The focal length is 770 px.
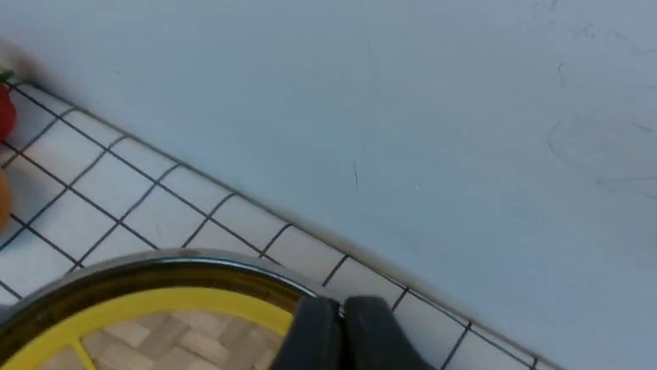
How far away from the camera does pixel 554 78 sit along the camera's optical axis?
1.056 ft

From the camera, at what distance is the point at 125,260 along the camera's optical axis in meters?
0.441

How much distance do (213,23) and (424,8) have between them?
0.134 meters

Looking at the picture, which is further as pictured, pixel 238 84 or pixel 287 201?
pixel 287 201

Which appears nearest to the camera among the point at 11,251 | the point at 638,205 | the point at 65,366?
the point at 638,205

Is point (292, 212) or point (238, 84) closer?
point (238, 84)

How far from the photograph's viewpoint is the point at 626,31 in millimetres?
282

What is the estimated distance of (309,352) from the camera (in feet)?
0.317

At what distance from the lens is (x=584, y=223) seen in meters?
0.391

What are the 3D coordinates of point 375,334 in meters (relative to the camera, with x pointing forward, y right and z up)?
(0.102, 0.006, -0.020)

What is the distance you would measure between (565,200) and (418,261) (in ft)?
0.467

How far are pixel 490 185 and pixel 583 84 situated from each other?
0.104 m

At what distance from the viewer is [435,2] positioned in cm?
32.1

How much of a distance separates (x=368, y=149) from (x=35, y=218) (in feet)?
0.806

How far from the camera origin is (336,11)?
1.181 ft

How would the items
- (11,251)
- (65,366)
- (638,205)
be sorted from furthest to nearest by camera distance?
(11,251) > (65,366) > (638,205)

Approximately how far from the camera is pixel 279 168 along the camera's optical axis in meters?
0.501

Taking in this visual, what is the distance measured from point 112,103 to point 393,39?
0.266 metres

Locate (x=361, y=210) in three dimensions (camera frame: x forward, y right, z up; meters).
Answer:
(0.494, 0.021, -0.016)

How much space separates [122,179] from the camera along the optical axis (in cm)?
55.1

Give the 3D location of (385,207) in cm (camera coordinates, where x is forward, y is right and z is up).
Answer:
(47.9, 3.6, -1.4)

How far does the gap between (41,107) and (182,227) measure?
0.499 ft

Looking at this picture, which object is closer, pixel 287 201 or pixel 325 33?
pixel 325 33
